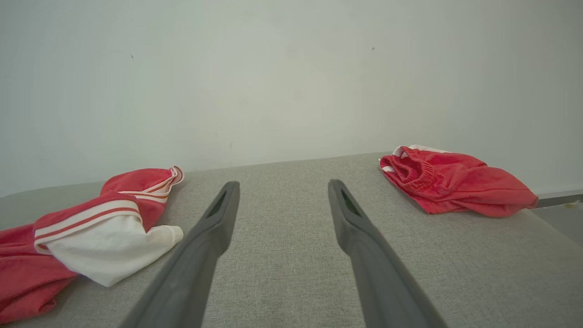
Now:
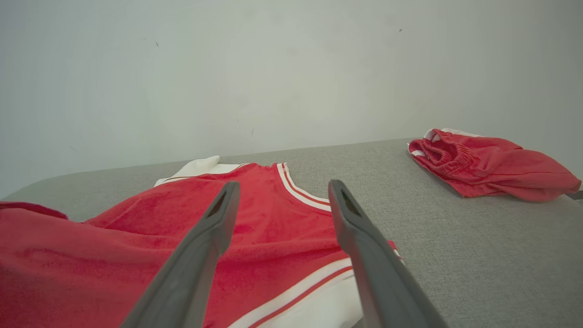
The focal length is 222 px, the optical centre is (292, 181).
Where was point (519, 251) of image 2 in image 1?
[479, 269]
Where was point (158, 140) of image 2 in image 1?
[133, 153]
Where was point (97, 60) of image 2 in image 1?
[69, 71]
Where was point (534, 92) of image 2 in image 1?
[500, 108]
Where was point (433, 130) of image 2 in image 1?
[401, 147]
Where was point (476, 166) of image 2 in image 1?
[440, 184]
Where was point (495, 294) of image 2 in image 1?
[454, 314]
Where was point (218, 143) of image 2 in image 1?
[195, 155]
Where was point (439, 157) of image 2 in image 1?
[406, 174]
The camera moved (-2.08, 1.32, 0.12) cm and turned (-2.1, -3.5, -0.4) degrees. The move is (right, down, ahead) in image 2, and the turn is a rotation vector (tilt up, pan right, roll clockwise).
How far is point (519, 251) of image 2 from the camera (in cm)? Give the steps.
Match in image 1: (479, 269)
Lens distortion: too large to triangulate
Depth ≈ 20.4 cm
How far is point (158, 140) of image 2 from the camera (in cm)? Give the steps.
Match in image 1: (133, 153)
Lens distortion: small
With the camera's turn undone = (133, 153) rotated by (2.1, 3.5, 0.4) degrees = (152, 145)
Parallax in x = 152 − 158 = -6 px, too small to triangulate
Depth ≈ 64.2 cm
